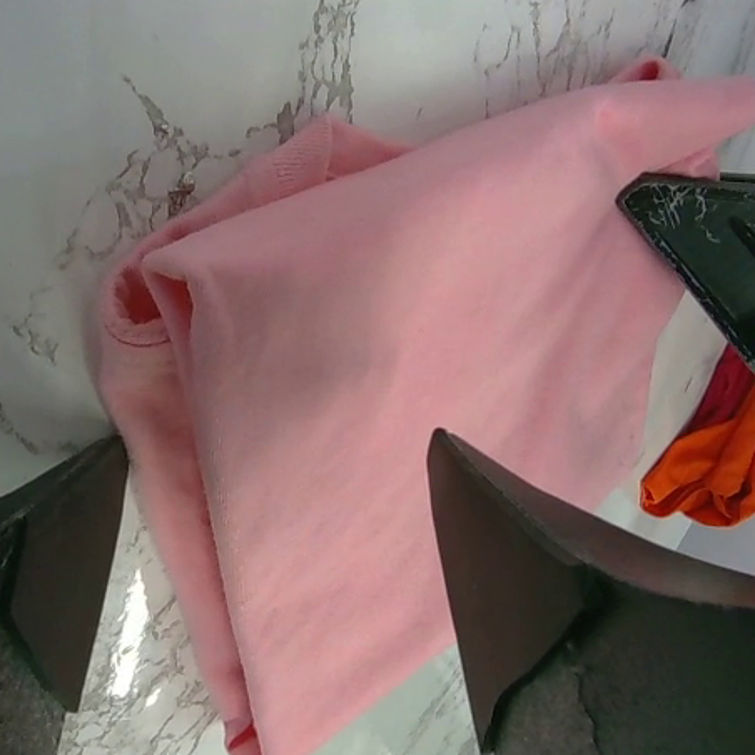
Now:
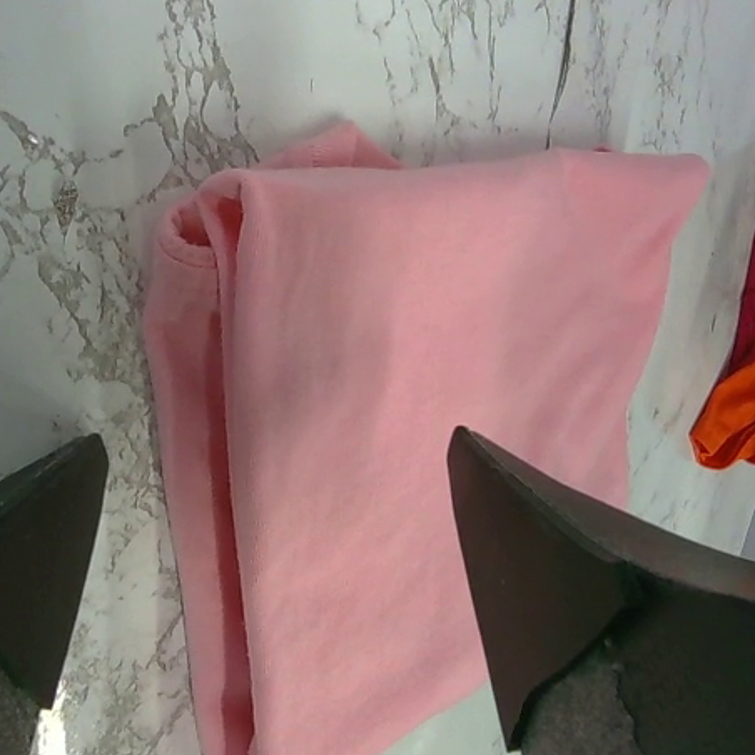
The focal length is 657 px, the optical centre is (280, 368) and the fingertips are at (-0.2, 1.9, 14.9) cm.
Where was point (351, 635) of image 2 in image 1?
[342, 621]
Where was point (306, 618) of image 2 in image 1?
[295, 621]
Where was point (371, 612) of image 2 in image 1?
[362, 595]
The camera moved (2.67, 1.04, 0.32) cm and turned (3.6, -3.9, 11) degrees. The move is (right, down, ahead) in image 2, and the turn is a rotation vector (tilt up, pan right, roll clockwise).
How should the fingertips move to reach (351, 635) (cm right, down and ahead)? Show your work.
In image 1: (342, 621)
Lens distortion: small
With the camera's turn undone = (342, 621) rotated by (-3.6, 3.9, -11) degrees = (443, 651)
Shift in x = 443 - 351 = 92 px
Pixels from centre = 443 - 280 = 163 px
Depth = (focal length · move right - pixels from centre · move ahead) / shift = (657 · 2.67 - 163 · 0.32) / 92 = (1754.19 - 52.16) / 92 = 1702.03 / 92 = 18.5 cm
Right of the camera = (x - centre x) · depth / focal length = (351 - 280) · 18.5 / 657 = 2.0 cm
Down from the camera = (y - centre y) · depth / focal length = (635 - 368) · 18.5 / 657 = 7.5 cm
Offset = (right, down, depth) - fingertips = (2.0, 7.5, 18.5) - (-0.2, 1.9, 14.9) = (2.2, 5.6, 3.6) cm
If I closed now, would that point be between the fingertips? no
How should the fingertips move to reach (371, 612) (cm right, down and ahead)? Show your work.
In image 1: (362, 595)
Lens distortion: small
With the camera's turn undone = (362, 595) rotated by (-3.6, 3.9, -11) degrees = (458, 620)
Shift in x = 458 - 371 = 87 px
Pixels from centre = 458 - 280 = 178 px
Depth = (focal length · move right - pixels from centre · move ahead) / shift = (657 · 2.67 - 178 · 0.32) / 87 = (1754.19 - 56.96) / 87 = 1697.23 / 87 = 19.5 cm
Right of the camera = (x - centre x) · depth / focal length = (371 - 280) · 19.5 / 657 = 2.7 cm
Down from the camera = (y - centre y) · depth / focal length = (612 - 368) · 19.5 / 657 = 7.2 cm
Offset = (right, down, depth) - fingertips = (2.7, 7.2, 19.5) - (-0.2, 1.9, 14.9) = (2.9, 5.3, 4.6) cm
If I closed now, would that point be between the fingertips? no
